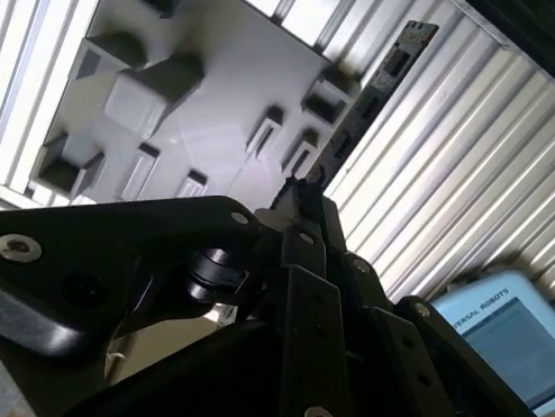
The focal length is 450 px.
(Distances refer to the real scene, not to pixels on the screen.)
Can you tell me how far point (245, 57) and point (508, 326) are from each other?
1.189ft

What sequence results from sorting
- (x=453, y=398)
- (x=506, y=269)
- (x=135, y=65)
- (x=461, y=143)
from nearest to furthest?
(x=453, y=398)
(x=135, y=65)
(x=461, y=143)
(x=506, y=269)

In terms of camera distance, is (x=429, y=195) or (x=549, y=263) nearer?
(x=429, y=195)

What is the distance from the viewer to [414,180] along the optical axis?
407 mm

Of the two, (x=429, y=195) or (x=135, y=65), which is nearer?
(x=135, y=65)

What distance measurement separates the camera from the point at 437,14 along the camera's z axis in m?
0.35

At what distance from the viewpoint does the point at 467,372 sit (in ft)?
0.31

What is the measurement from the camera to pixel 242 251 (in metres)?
0.10

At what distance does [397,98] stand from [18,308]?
35.9 cm

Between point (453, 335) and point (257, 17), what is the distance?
1.011 feet

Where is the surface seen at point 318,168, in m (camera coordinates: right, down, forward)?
(0.015, -0.015, 0.167)

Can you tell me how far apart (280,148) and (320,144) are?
0.116ft

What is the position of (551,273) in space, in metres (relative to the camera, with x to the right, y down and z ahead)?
(0.285, 0.068, 0.448)

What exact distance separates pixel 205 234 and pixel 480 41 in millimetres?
344

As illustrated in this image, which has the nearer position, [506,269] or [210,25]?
[210,25]

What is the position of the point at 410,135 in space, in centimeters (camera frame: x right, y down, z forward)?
(11.7, -6.4, 39.0)

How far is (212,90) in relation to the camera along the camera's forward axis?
1.224ft

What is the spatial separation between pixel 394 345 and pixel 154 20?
1.111 ft

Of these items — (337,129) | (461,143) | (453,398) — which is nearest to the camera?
(453,398)

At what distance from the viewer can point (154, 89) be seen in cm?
24.0

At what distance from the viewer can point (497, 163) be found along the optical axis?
1.308 feet

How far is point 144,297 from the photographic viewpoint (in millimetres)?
94

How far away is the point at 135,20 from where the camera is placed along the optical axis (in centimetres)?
35.2
